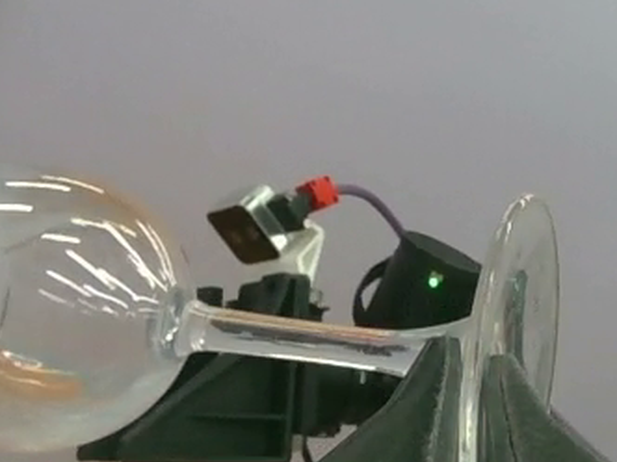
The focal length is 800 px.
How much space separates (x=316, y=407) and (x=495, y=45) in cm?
47.0

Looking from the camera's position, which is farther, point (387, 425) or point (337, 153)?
point (337, 153)

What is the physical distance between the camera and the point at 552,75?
0.771 m

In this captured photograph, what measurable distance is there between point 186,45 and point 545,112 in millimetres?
368

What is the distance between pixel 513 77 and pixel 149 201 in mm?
400

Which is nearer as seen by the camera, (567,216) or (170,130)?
(567,216)

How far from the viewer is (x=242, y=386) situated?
42.0 centimetres

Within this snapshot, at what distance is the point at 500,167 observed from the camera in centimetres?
79.6

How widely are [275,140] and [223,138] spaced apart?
5.4cm

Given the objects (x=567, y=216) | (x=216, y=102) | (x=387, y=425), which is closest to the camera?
(x=387, y=425)

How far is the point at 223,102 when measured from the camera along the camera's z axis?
857 mm

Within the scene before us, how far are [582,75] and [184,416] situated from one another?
1.793 ft

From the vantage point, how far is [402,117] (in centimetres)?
81.4

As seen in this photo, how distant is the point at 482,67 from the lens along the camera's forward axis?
787 mm

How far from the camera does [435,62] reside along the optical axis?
0.798m

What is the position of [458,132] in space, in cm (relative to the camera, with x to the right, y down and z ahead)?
(15.1, -10.0, 80.2)

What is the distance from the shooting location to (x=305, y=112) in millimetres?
837

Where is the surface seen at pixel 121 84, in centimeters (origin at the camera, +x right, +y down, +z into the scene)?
(-18.5, -15.0, 88.0)

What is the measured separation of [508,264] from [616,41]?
0.696m

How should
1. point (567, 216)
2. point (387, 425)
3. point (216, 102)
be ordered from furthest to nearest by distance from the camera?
point (216, 102) > point (567, 216) > point (387, 425)

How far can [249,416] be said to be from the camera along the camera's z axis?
0.418 m

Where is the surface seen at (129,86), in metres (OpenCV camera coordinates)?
(-0.177, -0.148, 0.878)
